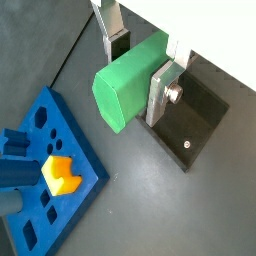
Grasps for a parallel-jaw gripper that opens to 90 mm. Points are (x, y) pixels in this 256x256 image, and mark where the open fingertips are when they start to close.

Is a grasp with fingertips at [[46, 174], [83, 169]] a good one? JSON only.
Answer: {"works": true}

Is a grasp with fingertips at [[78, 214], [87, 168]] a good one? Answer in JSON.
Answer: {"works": false, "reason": "misses"}

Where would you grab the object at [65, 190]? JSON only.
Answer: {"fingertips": [[60, 196], [68, 152]]}

